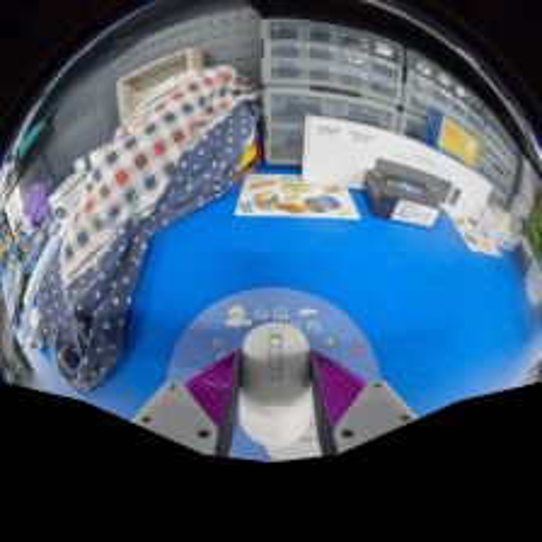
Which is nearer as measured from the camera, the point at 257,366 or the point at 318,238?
the point at 257,366

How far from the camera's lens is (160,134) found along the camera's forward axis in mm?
234

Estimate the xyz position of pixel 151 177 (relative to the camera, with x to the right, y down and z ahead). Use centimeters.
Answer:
(-17.9, -13.8, 25.5)

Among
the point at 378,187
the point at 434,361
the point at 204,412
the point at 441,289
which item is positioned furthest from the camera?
the point at 378,187

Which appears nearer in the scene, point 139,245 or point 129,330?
point 129,330

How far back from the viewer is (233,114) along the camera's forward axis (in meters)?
0.31

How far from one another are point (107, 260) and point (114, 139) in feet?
0.91

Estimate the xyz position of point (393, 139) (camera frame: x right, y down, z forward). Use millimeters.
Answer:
(225, -243, 284)

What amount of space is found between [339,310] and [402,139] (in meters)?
0.34

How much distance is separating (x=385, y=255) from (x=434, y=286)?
9.3 centimetres

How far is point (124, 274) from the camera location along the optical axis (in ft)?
0.76

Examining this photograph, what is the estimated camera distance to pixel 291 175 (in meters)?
0.42

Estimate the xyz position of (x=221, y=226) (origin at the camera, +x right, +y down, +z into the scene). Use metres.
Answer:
(-0.078, -0.069, 0.319)

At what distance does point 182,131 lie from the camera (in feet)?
0.85

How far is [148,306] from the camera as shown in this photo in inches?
9.16

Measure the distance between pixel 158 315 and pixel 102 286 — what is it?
0.09 meters

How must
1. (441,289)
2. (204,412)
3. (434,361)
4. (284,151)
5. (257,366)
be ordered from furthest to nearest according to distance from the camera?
(284,151), (441,289), (434,361), (257,366), (204,412)

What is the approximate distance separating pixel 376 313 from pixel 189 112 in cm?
40.1

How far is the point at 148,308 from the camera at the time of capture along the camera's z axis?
231 millimetres

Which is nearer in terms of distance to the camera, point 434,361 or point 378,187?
point 434,361

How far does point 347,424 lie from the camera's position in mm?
65

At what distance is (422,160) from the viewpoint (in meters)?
0.30

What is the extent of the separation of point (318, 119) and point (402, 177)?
0.667 feet
